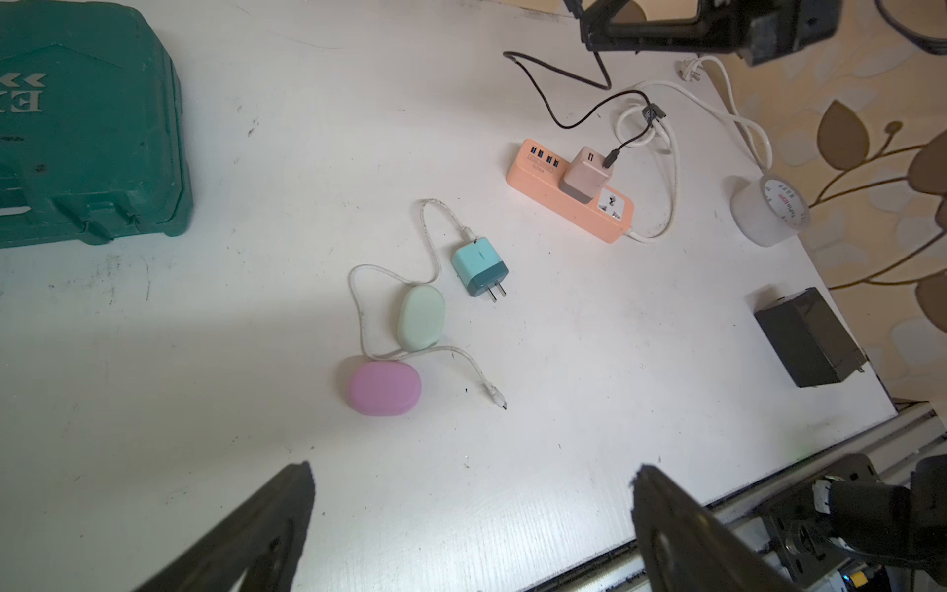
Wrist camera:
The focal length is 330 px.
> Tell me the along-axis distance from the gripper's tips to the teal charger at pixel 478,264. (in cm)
Around 23.9 cm forward.
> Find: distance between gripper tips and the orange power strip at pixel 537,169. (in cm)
The fingertips are 35.3 cm from the orange power strip at pixel 537,169.
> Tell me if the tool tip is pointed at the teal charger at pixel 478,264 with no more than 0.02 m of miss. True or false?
False.
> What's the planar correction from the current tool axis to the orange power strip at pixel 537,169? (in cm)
To center the orange power strip at pixel 537,169 on the tool axis, the gripper moves 7.8 cm right and 3.6 cm up.
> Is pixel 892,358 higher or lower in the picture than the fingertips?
In the picture, pixel 892,358 appears higher than the fingertips.
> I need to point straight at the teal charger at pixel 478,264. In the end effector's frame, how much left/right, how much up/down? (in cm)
The in-plane displacement from the gripper axis to the teal charger at pixel 478,264 amounts to 0.7 cm right and 3.3 cm down.
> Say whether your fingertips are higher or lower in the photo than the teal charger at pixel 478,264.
The fingertips are lower in the photo.
